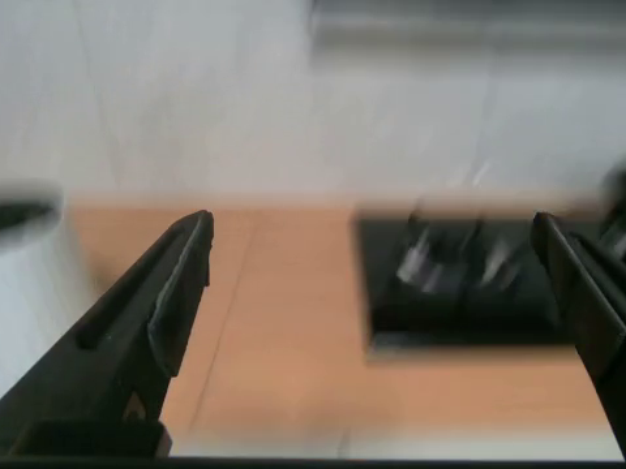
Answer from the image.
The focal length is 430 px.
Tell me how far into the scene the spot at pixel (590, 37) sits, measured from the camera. 811 mm.
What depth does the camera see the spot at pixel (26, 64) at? 864 mm.
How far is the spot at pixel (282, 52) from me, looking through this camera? 840 mm.
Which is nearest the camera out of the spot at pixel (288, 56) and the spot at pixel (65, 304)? The spot at pixel (65, 304).
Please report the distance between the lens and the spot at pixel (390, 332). 562 mm.
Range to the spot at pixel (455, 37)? 820 mm.
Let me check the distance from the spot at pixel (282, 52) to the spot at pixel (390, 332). 584 mm.
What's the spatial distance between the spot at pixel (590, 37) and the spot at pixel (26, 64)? 1114 mm.
